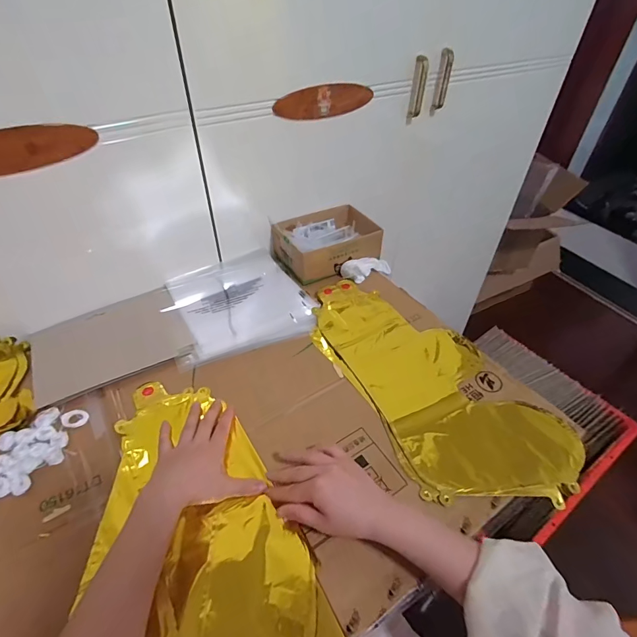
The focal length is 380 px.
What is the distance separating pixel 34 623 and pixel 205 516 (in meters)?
0.17

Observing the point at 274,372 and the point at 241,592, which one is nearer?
the point at 241,592

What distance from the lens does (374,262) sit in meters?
0.75

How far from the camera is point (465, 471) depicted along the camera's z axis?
0.47 metres

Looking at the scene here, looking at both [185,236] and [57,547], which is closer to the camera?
[57,547]

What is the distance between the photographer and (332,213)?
31.97 inches

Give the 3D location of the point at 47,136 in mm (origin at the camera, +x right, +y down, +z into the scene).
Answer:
(-342, -230, 483)

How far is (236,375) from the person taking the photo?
57.0cm

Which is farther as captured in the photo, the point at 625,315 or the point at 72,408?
the point at 625,315

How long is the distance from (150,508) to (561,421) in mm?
519

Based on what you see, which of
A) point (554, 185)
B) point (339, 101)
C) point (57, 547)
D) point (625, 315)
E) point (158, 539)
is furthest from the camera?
point (625, 315)

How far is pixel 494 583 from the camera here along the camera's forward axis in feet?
1.11

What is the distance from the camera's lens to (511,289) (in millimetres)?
2010

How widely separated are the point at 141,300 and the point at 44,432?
25.9cm

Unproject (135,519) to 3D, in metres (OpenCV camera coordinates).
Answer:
(-0.174, 0.192, 0.365)

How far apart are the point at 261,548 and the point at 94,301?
0.48 metres

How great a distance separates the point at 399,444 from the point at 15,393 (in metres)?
0.53

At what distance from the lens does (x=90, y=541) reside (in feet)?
1.33

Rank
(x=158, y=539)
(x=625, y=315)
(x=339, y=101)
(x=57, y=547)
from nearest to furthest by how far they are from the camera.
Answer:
(x=158, y=539)
(x=57, y=547)
(x=339, y=101)
(x=625, y=315)

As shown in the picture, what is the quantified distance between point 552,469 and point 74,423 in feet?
2.01

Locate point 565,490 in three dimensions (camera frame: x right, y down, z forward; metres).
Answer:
(0.299, 0.208, 0.463)

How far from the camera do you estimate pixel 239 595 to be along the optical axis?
374mm

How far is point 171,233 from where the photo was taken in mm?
668
